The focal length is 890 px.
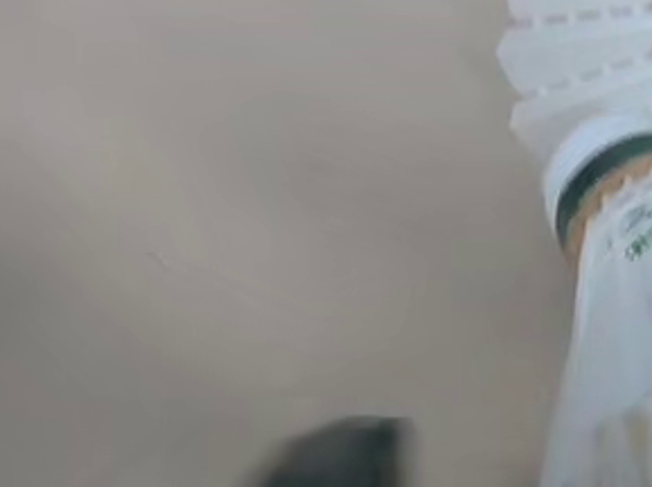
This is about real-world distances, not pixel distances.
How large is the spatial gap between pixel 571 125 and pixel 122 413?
8.8cm

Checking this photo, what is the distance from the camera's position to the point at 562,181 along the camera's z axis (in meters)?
0.136

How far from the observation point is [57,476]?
12.3cm

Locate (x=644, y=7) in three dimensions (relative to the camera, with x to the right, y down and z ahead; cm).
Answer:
(5.8, -4.3, 16.0)

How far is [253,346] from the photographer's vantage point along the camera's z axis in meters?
0.134

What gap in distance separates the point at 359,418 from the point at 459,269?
0.112 feet

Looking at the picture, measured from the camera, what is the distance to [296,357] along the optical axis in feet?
0.431

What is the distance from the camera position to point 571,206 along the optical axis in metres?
0.131

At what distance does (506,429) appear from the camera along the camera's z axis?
4.67 inches

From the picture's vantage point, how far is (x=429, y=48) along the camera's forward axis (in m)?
0.180

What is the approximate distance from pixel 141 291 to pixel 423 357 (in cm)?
4.7

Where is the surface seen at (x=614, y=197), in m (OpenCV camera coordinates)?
(0.042, -0.007, 0.127)

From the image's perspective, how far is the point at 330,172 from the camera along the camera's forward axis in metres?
0.160

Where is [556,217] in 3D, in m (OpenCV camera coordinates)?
(0.035, -0.004, 0.134)

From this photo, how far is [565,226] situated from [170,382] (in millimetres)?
63

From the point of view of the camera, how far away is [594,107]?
15.5 centimetres
